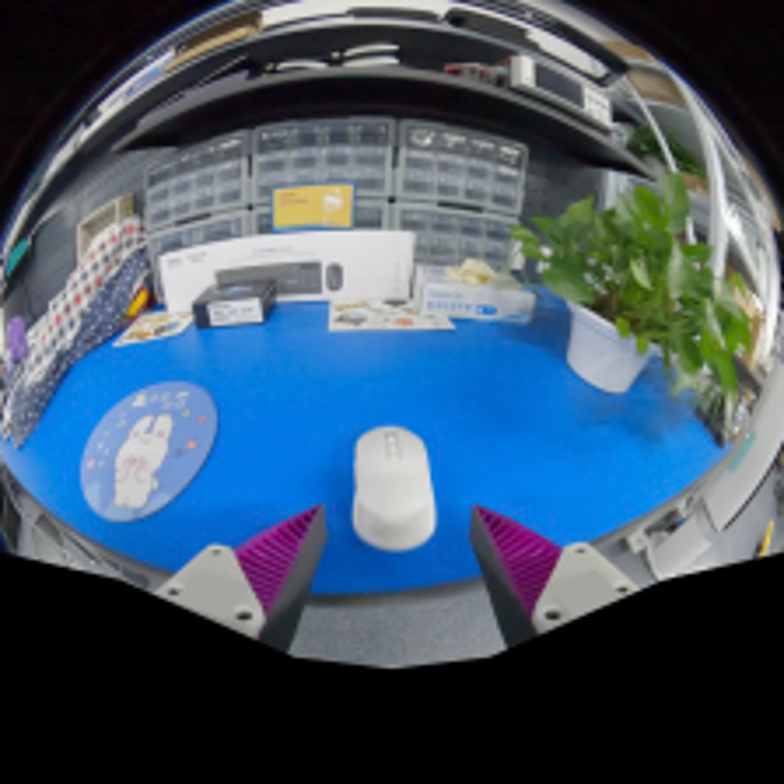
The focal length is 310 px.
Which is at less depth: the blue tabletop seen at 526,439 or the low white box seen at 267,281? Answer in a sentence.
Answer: Of the blue tabletop seen at 526,439 and the low white box seen at 267,281, the one in front from the camera's view is the blue tabletop.
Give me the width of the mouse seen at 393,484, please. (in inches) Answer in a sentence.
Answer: In reality, the mouse seen at 393,484 is 2.3 inches wide.
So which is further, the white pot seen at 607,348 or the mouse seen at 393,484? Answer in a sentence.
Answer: Out of the white pot seen at 607,348 and the mouse seen at 393,484, the one further from the camera is the white pot.
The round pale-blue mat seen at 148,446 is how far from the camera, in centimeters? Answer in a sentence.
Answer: The range from the camera to the round pale-blue mat seen at 148,446 is 24.6 centimeters.
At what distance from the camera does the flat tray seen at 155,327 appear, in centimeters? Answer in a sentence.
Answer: The flat tray seen at 155,327 has a depth from the camera of 47.9 centimeters.
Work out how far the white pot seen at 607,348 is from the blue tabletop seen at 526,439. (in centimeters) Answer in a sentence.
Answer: As the crow flies, the white pot seen at 607,348 to the blue tabletop seen at 526,439 is 19.2 centimeters.
